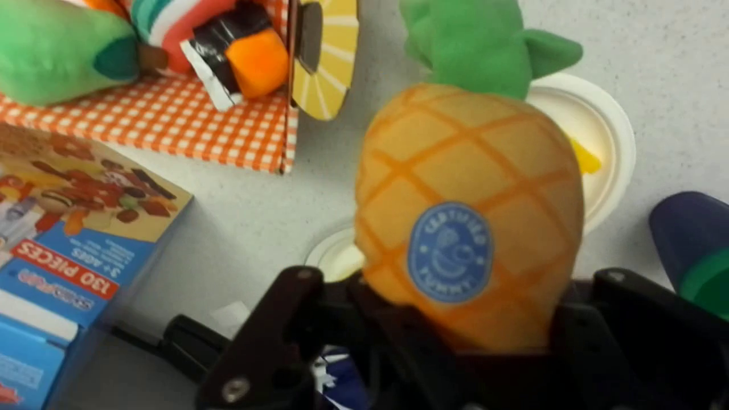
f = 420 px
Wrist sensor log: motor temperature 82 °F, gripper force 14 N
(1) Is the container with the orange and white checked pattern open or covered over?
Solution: It is open, with colorful items visible inside.
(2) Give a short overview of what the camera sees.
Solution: A soft toy pineapple is held up close to the camera by a dark gripper, above a pale speckled surface. Around it are an orange checked container of colorful items, a printed blue cardboard box, a round white dish and a dark blue cup-like object with a green inside.
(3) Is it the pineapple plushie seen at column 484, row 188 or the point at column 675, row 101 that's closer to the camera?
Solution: The pineapple plushie seen at column 484, row 188 sits closer.
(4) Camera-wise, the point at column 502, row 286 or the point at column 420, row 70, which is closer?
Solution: The point at column 502, row 286 sits closer.
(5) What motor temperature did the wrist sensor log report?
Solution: The motor temperature was 82 °F.
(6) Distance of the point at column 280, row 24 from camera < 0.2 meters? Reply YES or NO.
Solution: NO
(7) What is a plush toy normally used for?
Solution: Playing with or cuddling
